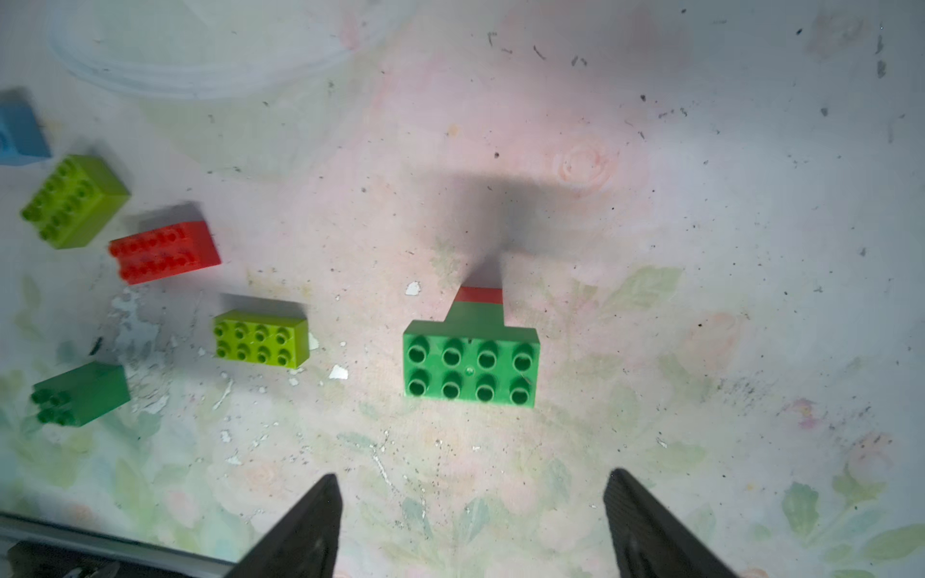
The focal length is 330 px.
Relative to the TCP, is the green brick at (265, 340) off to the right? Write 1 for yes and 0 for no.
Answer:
0
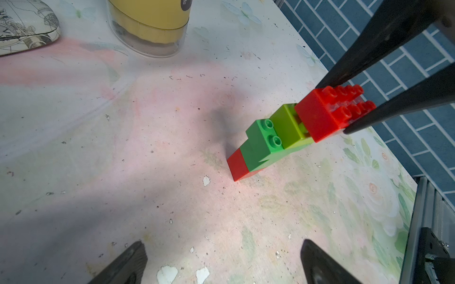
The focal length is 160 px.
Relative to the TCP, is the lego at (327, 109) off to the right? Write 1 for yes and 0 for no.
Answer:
1
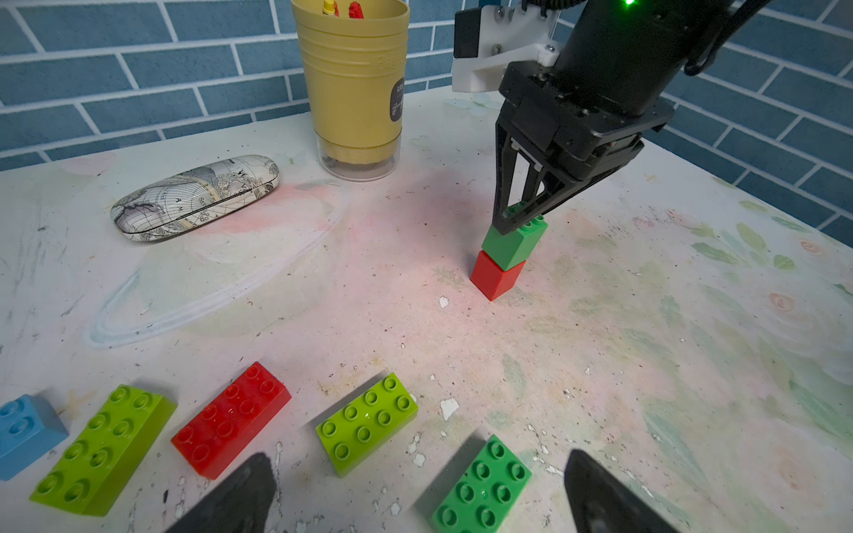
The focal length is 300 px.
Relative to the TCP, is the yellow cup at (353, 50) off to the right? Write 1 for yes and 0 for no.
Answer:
0
